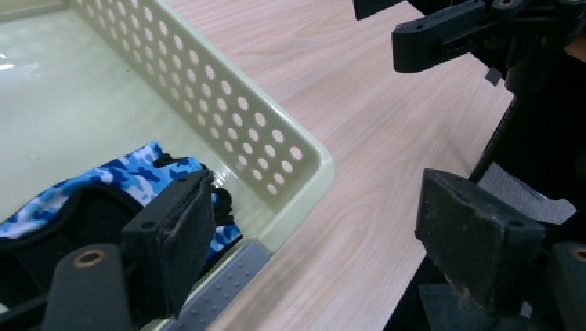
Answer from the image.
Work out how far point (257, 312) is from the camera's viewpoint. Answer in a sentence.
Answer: Point (257, 312) is at a depth of 18.9 cm.
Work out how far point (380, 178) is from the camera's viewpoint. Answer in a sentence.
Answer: Point (380, 178) is at a depth of 28.5 cm.
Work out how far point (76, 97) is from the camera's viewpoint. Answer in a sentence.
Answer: Point (76, 97) is at a depth of 22.3 cm.
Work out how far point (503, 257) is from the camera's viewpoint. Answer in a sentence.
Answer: Point (503, 257) is at a depth of 6.4 cm.
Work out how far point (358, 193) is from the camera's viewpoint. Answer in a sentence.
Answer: Point (358, 193) is at a depth of 26.6 cm.
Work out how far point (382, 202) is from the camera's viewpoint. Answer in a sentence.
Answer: Point (382, 202) is at a depth of 27.1 cm.
